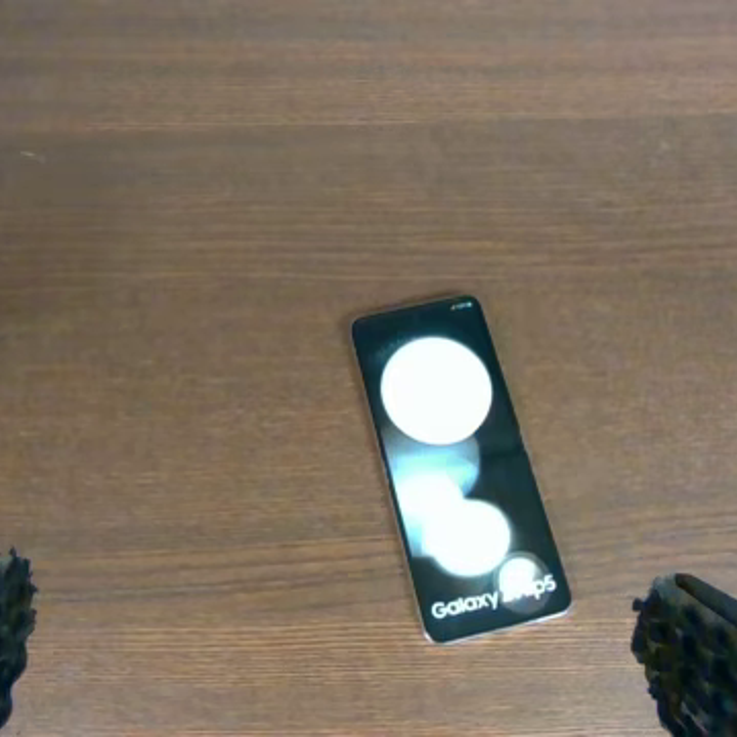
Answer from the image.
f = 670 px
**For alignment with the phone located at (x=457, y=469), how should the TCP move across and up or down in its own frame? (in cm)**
right by 5, down by 11

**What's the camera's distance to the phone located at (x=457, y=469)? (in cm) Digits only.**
33

